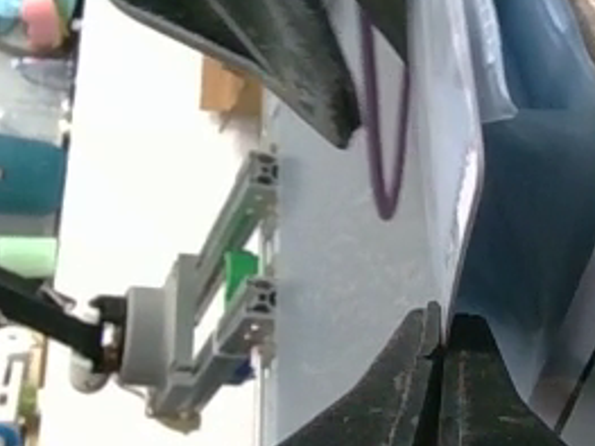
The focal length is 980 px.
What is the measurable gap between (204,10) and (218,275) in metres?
0.86

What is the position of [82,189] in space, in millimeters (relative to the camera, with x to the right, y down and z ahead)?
(-558, -92, 2782)

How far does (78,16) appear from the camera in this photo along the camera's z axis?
322.5 centimetres

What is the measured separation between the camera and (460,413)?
0.10 m

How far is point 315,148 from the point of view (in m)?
0.77

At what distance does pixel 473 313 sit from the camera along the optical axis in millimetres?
138

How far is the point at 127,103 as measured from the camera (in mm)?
2883

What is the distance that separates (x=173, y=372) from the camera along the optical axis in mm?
1093

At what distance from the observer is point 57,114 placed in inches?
118.48

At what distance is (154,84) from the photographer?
2.92 metres

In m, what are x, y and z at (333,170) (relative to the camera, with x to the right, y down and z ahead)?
(0.028, -0.037, 0.716)

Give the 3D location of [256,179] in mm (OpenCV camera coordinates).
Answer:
(-32, -38, 901)

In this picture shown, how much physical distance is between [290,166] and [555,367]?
709 mm

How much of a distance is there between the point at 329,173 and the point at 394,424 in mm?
630

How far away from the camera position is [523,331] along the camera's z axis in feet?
0.47
